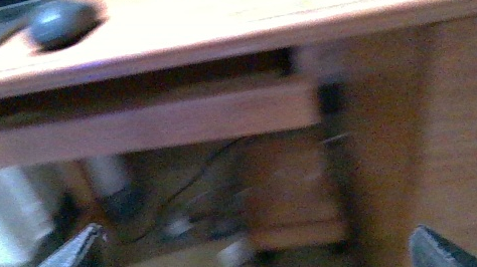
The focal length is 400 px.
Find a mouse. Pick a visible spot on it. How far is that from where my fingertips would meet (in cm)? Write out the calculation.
Where the fingertips would meet: at (253, 241), depth ≈ 10.0 cm
Mouse: at (58, 21), depth ≈ 40.2 cm
Forward = object depth - fingertip depth = 40.2 - 10.0 = 30.2 cm
Right of the fingertips ≈ -17.2 cm
Down from the fingertips ≈ -15.4 cm
Distance = √(forward² + right² + down²) = √(30.2² + (-17.2)² + (-15.4)²) = 38.0 cm
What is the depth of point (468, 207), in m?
0.442
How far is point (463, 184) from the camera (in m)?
0.423
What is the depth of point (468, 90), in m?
0.353
